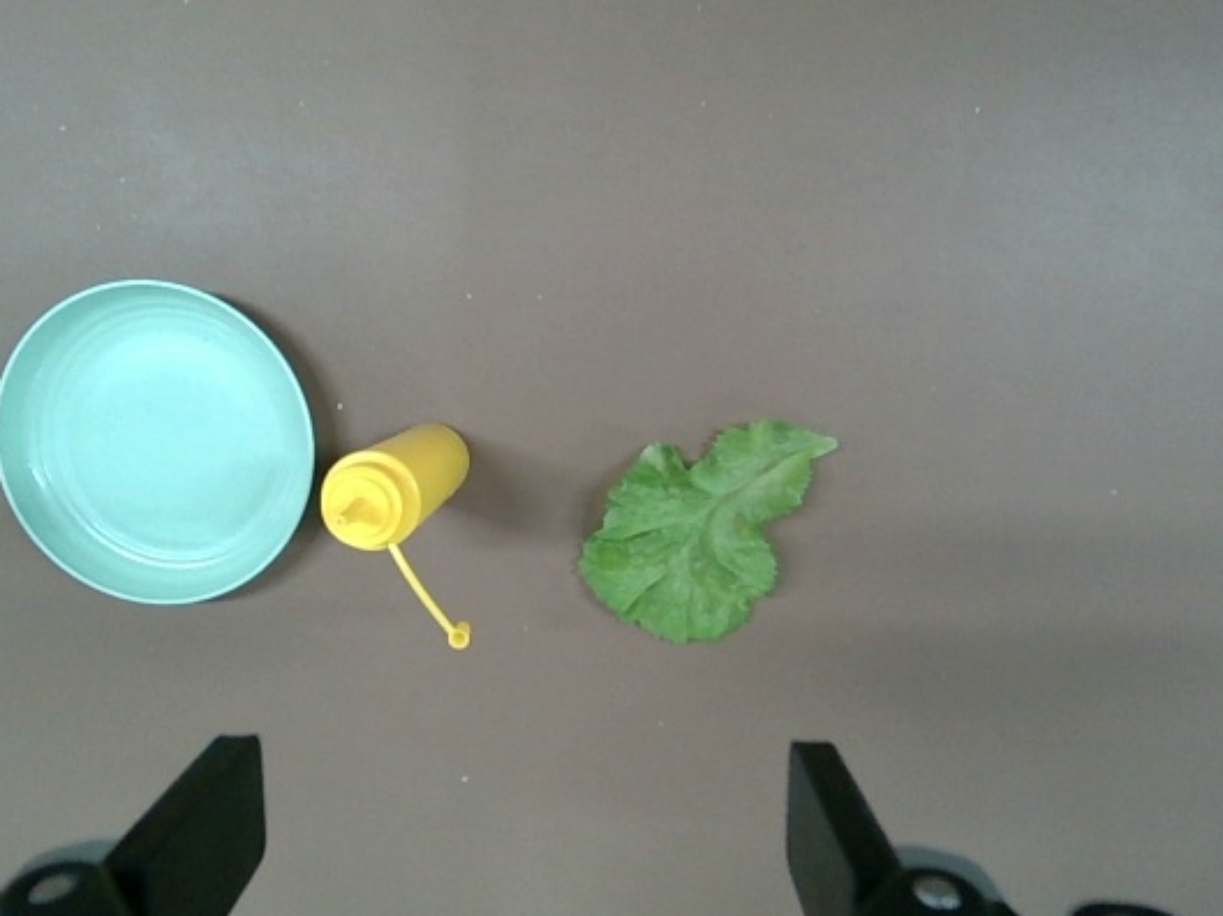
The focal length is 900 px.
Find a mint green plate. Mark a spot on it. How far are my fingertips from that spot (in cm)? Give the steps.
Where the fingertips would meet: pixel (534, 762), depth ≈ 16.4 cm
Mint green plate: pixel (153, 433), depth ≈ 55.7 cm
Forward = object depth - fingertip depth = 55.7 - 16.4 = 39.3 cm
Right of the fingertips ≈ -26.4 cm
Down from the fingertips ≈ -6.1 cm
Straight-line distance = sqrt(forward^2 + right^2 + down^2) = sqrt(39.3^2 + (-26.4)^2 + (-6.1)^2) = 47.7 cm
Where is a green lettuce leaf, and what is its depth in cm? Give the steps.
Location: (683, 560)
Edges: (650, 630), (742, 425)
Size in the image = sqrt((742 - 650)^2 + (630 - 425)^2) = 225 px
True size ≈ 14.0 cm
Depth = focal length * true size / size in the image = 900 * 14.0 / 225 = 56.0 cm
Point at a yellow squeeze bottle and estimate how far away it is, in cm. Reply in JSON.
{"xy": [384, 489], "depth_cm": 40.7}
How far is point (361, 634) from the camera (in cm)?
57.6
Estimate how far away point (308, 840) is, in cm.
59.7
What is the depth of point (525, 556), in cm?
56.4
